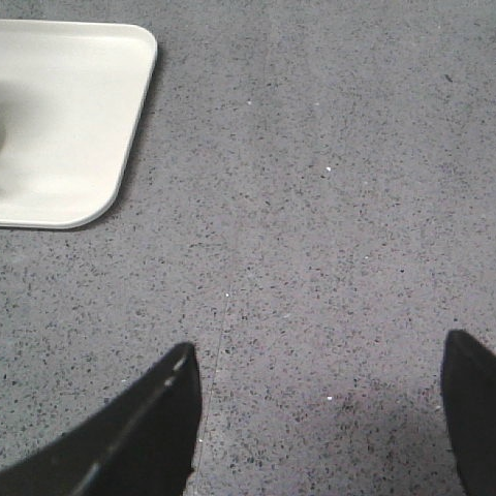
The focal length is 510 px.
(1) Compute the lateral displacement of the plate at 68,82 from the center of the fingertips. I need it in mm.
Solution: 221mm left
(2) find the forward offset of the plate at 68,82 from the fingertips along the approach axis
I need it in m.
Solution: 0.36m
